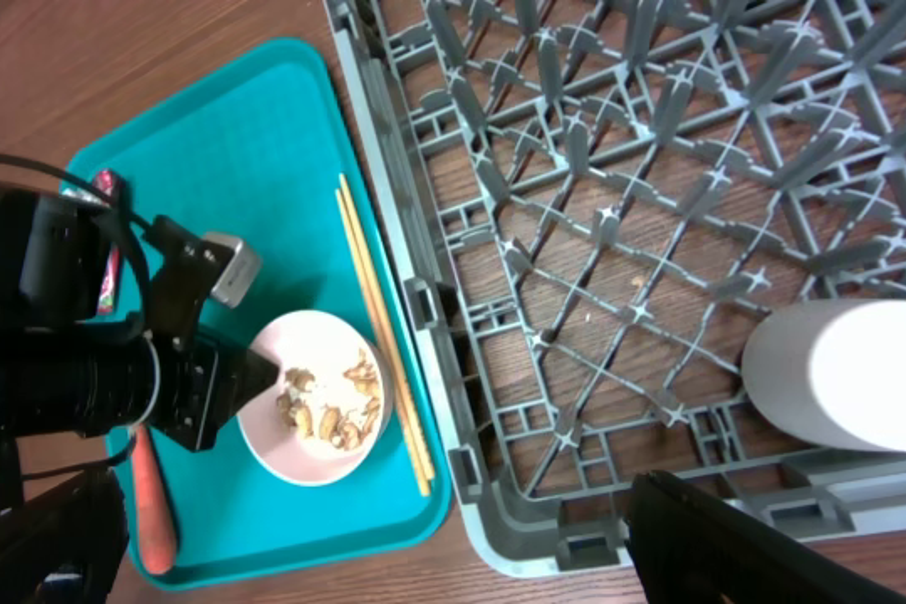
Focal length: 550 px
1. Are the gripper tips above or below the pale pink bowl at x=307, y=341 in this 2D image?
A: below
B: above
A
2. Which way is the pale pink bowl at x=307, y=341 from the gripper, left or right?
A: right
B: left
B
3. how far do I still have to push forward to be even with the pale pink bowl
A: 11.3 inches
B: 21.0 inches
A
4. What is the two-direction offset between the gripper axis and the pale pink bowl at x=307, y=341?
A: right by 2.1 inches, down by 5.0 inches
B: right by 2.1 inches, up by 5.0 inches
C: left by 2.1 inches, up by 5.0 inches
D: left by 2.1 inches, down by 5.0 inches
D
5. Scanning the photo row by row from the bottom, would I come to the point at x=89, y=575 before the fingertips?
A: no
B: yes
B
